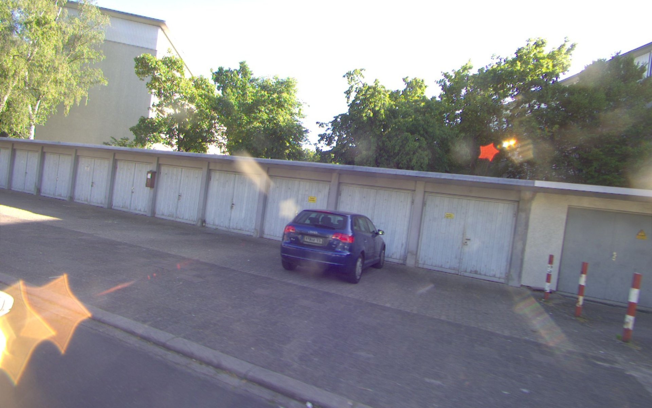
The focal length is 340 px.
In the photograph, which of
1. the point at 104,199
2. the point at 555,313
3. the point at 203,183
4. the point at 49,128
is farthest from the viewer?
the point at 49,128

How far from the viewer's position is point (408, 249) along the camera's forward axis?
10428 mm

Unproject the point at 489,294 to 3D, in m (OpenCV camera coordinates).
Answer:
(3.84, 1.85, 7.94)

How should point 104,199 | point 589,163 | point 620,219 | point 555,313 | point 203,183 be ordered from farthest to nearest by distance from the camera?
point 589,163 → point 104,199 → point 203,183 → point 620,219 → point 555,313

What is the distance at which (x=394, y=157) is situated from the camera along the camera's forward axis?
63.2ft

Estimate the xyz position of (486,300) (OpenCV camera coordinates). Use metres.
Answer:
(3.45, 1.82, 7.29)

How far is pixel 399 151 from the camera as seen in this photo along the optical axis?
789 inches

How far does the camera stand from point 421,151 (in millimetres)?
20117

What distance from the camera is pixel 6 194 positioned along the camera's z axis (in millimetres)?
17053

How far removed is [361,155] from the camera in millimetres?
22135

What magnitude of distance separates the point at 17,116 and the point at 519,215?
100ft

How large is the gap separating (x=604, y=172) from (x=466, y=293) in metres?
22.8

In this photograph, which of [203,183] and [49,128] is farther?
[49,128]

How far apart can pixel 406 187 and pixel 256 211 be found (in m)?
5.66

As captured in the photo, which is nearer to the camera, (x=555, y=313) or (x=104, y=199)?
(x=555, y=313)

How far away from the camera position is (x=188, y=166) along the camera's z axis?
13941mm

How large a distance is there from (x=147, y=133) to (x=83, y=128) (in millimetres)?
15888

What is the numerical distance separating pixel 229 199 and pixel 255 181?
4.51 feet

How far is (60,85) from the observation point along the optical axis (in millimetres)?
25935

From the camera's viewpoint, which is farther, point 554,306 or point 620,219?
point 620,219

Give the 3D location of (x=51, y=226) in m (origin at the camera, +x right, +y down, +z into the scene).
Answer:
(-7.65, 0.35, 9.27)

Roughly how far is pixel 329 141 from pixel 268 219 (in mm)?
9722

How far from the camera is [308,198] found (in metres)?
11.9
